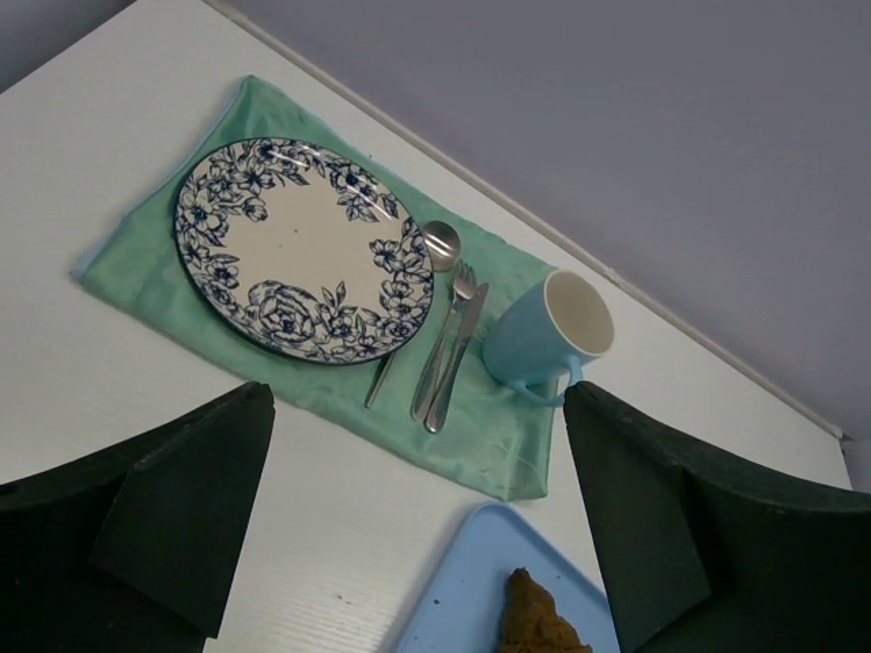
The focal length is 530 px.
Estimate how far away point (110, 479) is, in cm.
8.0
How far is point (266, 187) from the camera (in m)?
0.45
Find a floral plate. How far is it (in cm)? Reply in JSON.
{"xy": [301, 248], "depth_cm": 43.6}
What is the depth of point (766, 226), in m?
0.63
